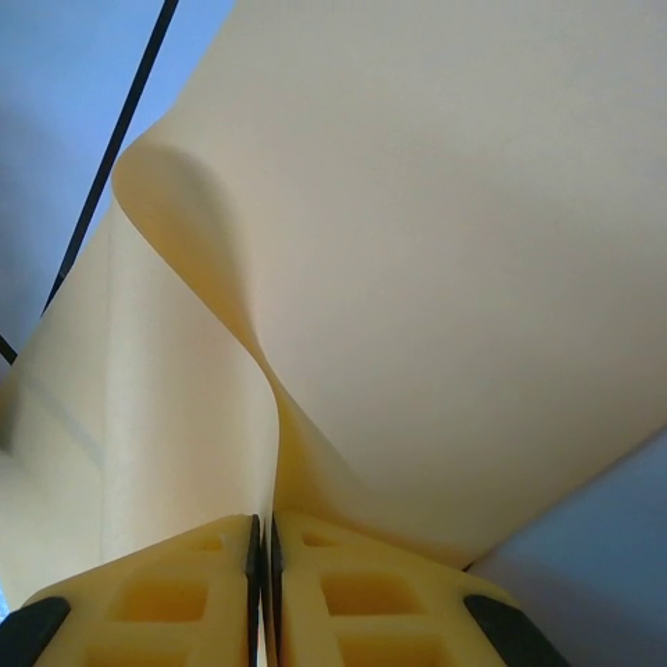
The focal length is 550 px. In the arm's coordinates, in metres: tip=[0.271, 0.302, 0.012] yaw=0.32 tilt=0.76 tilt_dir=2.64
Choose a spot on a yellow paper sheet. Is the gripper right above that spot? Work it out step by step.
Yellow paper sheet: pixel (388, 274)
Where the gripper would land: (274, 538)
Error right in the image ≈ 0.023 m
Error up in the image ≈ 0.043 m
Image right, in the arm's axes = (cos(yaw), sin(yaw)) = (cos(0.32), sin(0.32)) = (0.949, 0.315)
Image up, in the arm's axes = (-sin(yaw), cos(yaw)) = (-0.315, 0.949)
Move = error right × image right + error up × image up = 0.023 × (0.949, 0.315) + 0.043 × (-0.315, 0.949) = (0.008, 0.048) m
Goal = tip + move = (0.271, 0.302) + (0.008, 0.048) = (0.279, 0.350) m
Distance to move = √(0.008² + 0.048²) = 0.049 m
Lined up (within 0.02 m)? 0.049 ≥ 0.02, so no
